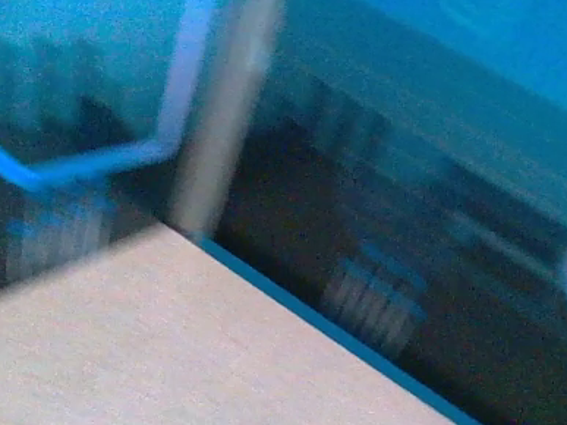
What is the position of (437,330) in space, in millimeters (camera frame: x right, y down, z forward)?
(208, 159, 746)

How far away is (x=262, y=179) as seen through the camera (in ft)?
2.736

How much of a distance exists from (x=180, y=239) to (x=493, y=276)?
45.7 cm

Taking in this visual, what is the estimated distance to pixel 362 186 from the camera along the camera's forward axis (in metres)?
0.750

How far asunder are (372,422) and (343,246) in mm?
241

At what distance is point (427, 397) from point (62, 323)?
47.6cm

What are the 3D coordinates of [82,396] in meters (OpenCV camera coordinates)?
(-0.205, 0.189, 0.592)

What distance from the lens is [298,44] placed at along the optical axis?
0.745 m

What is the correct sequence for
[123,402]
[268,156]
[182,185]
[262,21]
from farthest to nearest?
[182,185] → [268,156] → [262,21] → [123,402]

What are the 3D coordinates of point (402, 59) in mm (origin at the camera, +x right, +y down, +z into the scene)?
(140, -179, 676)

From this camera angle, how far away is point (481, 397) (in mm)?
736

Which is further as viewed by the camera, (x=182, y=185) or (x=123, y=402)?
(x=182, y=185)

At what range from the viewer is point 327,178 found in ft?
2.542

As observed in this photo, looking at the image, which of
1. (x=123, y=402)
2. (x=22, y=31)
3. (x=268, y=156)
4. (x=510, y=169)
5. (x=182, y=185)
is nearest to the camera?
(x=22, y=31)

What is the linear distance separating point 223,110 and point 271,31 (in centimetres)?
12.5

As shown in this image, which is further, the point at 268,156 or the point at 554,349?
the point at 268,156

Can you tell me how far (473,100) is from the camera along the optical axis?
644 mm

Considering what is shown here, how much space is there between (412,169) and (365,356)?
0.276m

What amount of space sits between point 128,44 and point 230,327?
1.169ft

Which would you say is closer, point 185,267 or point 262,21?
point 262,21

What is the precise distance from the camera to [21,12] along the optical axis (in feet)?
1.734

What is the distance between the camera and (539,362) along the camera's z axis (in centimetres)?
67.8

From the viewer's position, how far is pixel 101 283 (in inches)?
29.30
